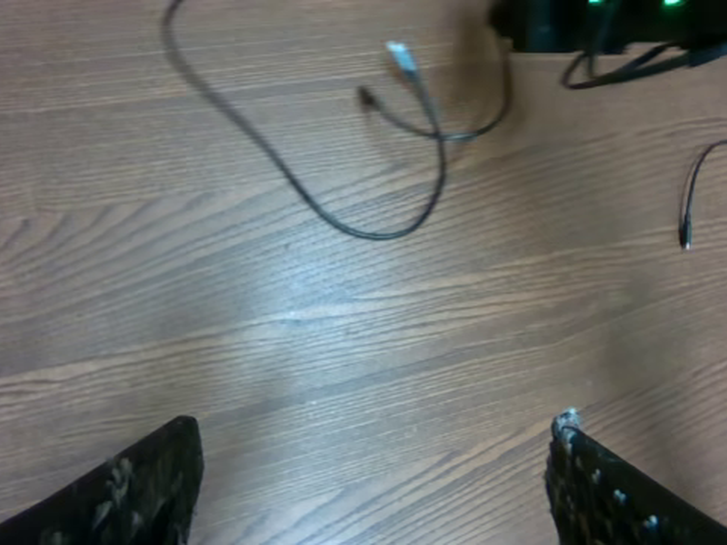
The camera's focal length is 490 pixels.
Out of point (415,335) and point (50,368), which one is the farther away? point (415,335)
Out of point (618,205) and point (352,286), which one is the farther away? point (618,205)
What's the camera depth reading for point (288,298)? 0.449 m
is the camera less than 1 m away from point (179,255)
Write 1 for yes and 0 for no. 1
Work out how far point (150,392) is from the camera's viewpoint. 0.413 m
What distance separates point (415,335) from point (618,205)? 0.285 m
